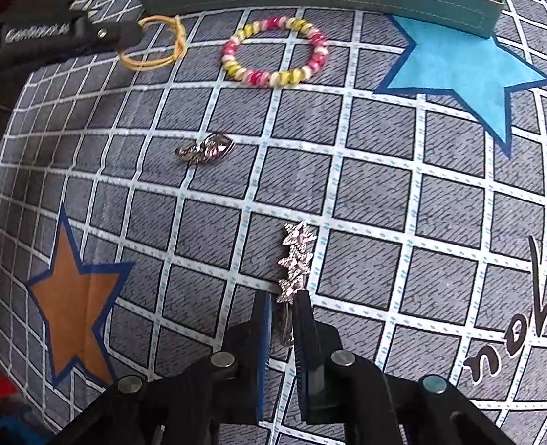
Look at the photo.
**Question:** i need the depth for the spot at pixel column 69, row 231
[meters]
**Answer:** About 0.204 meters.

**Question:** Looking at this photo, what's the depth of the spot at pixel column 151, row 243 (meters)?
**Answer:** The spot at pixel column 151, row 243 sits about 0.178 meters away.

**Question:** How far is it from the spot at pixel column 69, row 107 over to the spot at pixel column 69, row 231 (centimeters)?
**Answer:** Around 13.2 centimeters.

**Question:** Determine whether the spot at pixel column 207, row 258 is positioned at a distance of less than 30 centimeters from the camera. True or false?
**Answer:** true

